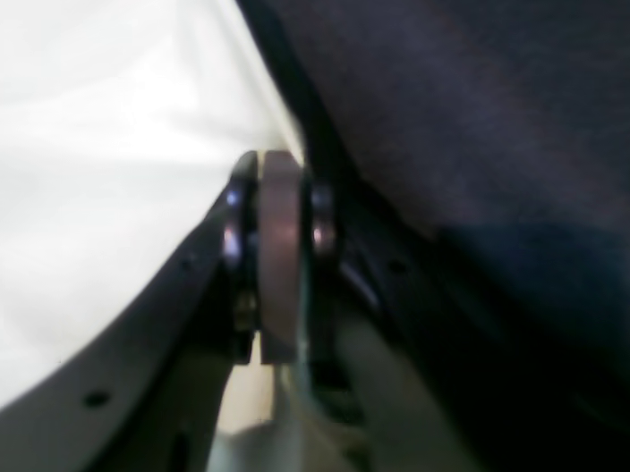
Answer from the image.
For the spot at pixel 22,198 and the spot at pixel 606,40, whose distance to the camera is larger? spot at pixel 22,198
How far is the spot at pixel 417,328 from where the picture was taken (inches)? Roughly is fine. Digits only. 3
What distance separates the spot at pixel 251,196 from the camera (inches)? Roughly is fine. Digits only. 4
